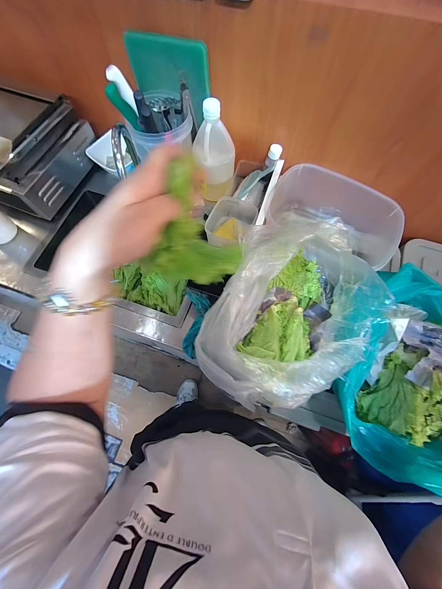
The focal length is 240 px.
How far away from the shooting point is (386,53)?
446 mm

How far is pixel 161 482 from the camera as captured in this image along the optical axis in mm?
200

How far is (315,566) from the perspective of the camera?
0.17 meters

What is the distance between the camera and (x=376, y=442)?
1.480 feet

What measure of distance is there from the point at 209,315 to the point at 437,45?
0.61 metres

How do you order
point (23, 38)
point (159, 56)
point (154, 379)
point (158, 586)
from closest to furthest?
point (158, 586)
point (159, 56)
point (23, 38)
point (154, 379)

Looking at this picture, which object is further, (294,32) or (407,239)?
(407,239)

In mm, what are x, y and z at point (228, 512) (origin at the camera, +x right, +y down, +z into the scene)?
(6, 175, 190)

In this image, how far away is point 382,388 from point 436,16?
2.236 ft

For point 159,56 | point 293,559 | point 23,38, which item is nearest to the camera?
point 293,559

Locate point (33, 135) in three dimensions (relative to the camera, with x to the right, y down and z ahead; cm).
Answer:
(-48.5, -41.0, 61.3)

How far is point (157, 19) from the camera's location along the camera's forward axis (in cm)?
50.8

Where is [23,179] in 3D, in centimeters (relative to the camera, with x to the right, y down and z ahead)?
(-52.5, -30.5, 62.9)

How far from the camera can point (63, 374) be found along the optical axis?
0.23 metres

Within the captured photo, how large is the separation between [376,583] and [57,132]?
40.34 inches

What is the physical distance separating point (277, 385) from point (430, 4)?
0.70 meters

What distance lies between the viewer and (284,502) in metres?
0.21

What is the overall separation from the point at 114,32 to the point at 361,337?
0.85m

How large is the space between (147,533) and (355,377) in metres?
0.45

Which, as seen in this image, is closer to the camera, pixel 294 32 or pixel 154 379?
pixel 294 32

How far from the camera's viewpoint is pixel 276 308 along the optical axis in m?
0.50

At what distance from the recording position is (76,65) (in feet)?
2.19

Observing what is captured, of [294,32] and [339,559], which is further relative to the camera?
[294,32]
